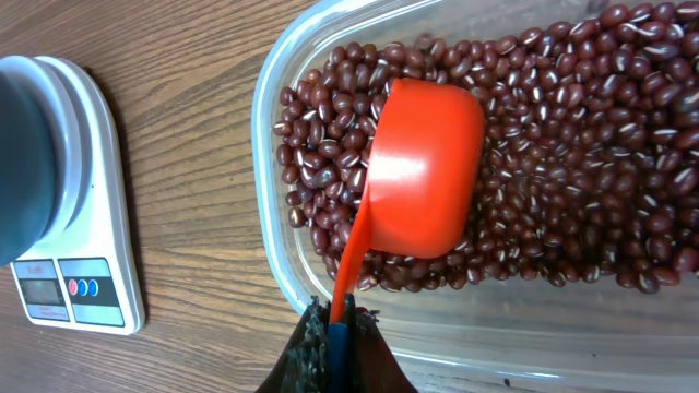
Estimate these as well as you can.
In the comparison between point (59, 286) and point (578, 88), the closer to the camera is point (578, 88).
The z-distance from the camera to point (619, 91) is 11.4 centimeters.
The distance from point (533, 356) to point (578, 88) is 11.5 centimeters.
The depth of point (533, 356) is 15.8 centimeters.
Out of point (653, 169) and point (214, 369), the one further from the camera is point (214, 369).
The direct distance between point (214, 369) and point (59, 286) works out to 15.8 centimeters.
